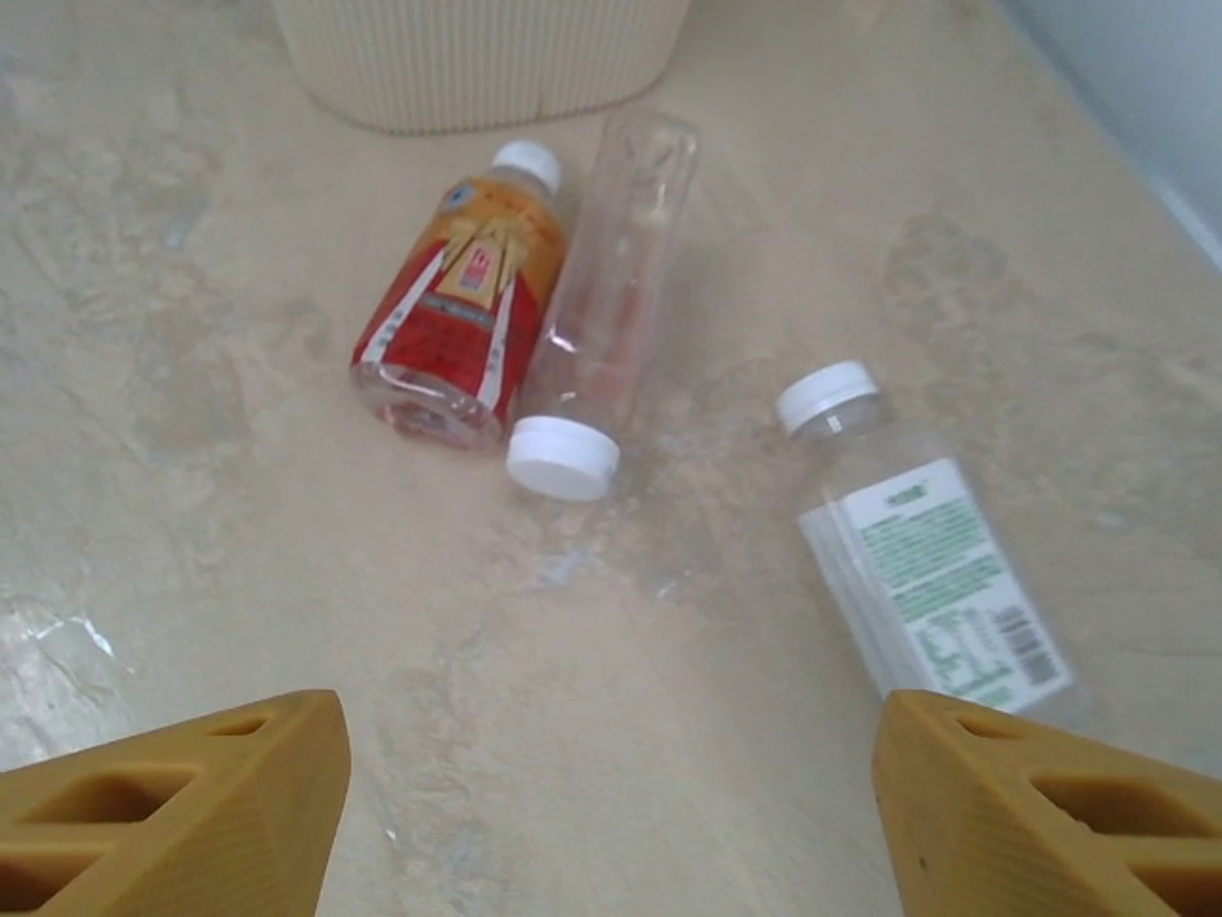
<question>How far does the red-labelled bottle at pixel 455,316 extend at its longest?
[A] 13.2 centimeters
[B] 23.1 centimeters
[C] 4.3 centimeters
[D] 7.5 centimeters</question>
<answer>A</answer>
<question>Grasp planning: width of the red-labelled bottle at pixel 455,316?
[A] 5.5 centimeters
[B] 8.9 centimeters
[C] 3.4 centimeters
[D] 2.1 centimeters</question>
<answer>A</answer>
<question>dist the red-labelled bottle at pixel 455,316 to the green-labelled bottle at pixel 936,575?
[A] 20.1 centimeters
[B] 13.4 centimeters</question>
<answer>A</answer>
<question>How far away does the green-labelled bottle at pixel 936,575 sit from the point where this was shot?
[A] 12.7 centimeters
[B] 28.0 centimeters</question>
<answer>B</answer>
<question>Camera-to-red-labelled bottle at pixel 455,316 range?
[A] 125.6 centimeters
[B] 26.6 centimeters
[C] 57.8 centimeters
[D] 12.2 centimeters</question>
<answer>B</answer>
